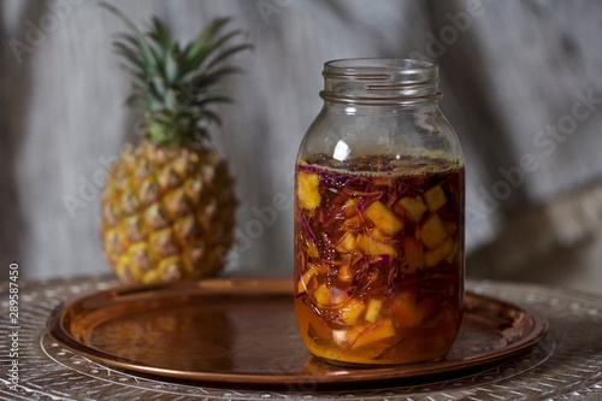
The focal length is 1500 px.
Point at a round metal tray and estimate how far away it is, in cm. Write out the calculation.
Position in the image: (258, 332)
Edges: (48, 325), (539, 340)
Size in pixels = sqrt((539 - 48)**2 + (340 - 325)**2) = 491 px
Physical size ~ 30.5 cm
Distance from the camera = focal length * physical size / size in pixels = 1500 * 30.5 / 491 = 93.2 cm
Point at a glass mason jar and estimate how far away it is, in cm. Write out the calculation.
Position in the image: (378, 218)
Edges: (378, 363), (381, 59)
Size in pixels = sqrt((381 - 378)**2 + (363 - 59)**2) = 304 px
Physical size ~ 16.9 cm
Distance from the camera = focal length * physical size / size in pixels = 1500 * 16.9 / 304 = 83.4 cm
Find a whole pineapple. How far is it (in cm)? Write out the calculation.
Position in the image: (171, 160)
Edges: (161, 278), (169, 30)
Size in pixels = sqrt((169 - 161)**2 + (278 - 30)**2) = 248 px
Physical size ~ 18.3 cm
Distance from the camera = focal length * physical size / size in pixels = 1500 * 18.3 / 248 = 110.7 cm
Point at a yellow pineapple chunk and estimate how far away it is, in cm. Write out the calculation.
Position in the image: (371, 334)
Edges: (349, 341), (393, 326)
Size in pixels = sqrt((393 - 349)**2 + (341 - 326)**2) = 46 px
Physical size ~ 2.5 cm
Distance from the camera = focal length * physical size / size in pixels = 1500 * 2.5 / 46 = 81.5 cm
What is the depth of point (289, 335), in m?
0.932
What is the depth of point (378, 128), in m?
0.844
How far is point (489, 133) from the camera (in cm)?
130.1
